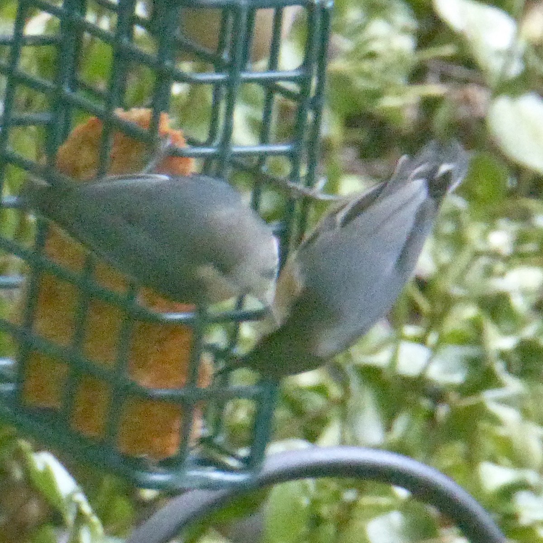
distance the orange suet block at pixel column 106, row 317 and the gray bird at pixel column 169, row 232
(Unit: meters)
0.049 meters
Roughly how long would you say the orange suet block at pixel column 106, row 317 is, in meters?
0.113 meters
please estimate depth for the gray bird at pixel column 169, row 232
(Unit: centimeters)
54.9 centimeters
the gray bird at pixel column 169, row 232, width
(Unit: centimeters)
3.8 centimeters
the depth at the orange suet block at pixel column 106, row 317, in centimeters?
58.1 centimeters
